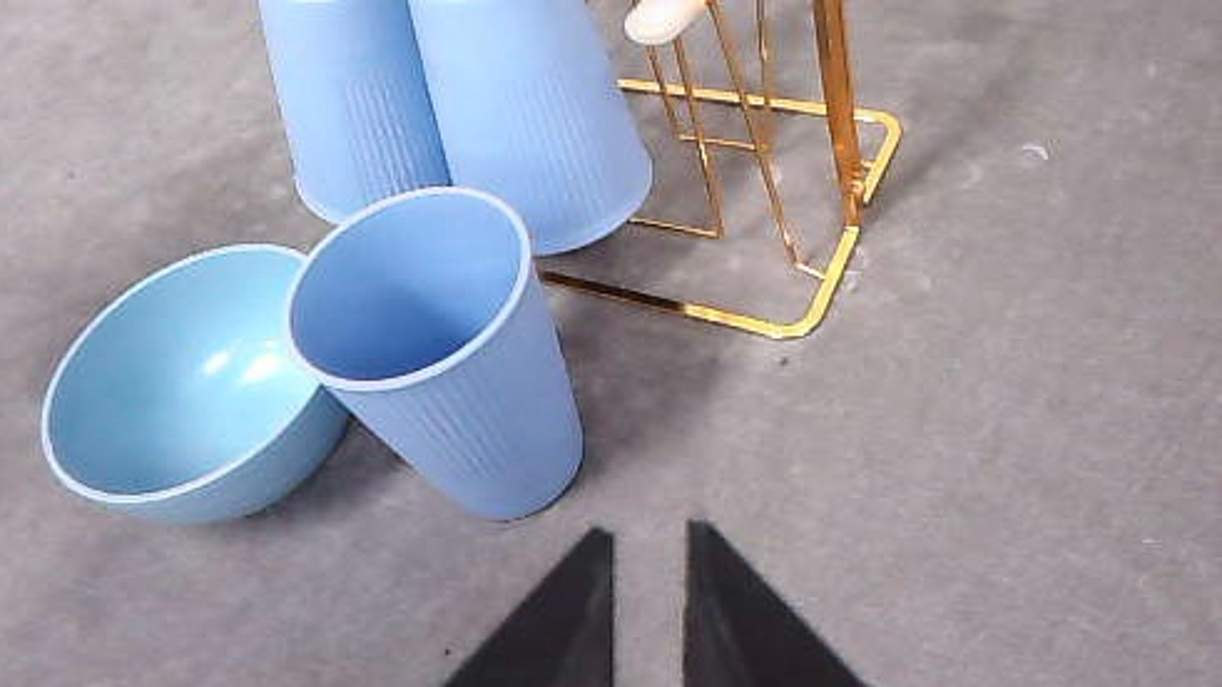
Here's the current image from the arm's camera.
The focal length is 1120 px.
### To slip past the cup without contact, should the gripper travel along the right or left part of the frame? Format: JSON
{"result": "right"}

### Which image half, left or right, should the arm drop a lid in so it shares a side with the cup? Format: JSON
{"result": "left"}

